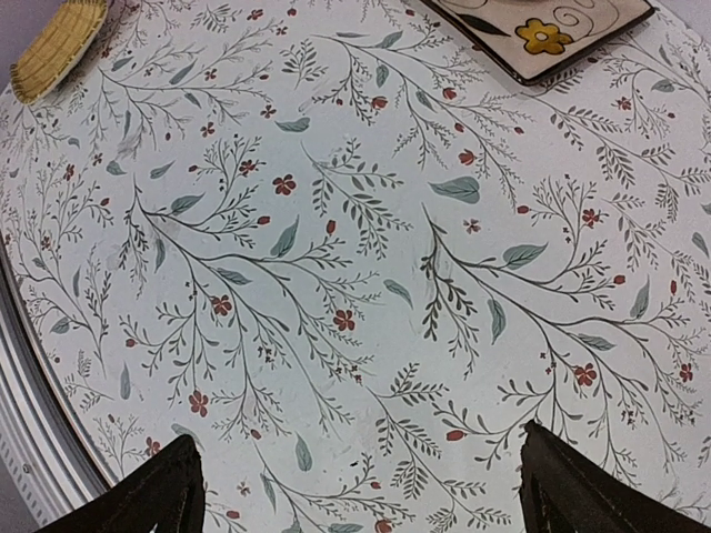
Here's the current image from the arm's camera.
**What depth does the camera see the spot at <642, 480> at (cm)?**
About 18.4 cm

**Estimate the real-world distance between the spot at <226, 176> and the spot at <642, 480>. Give it in cm.**
About 38.4 cm

**What's the camera's distance to the spot at <411, 392> (cm)?**
About 22.4 cm

**Distance from camera: which is greater, the spot at <226, 176> or the spot at <366, 456>?**
The spot at <226, 176>

**the camera and the spot at <576, 335> more than 10 cm apart? Reply YES or NO.**
YES

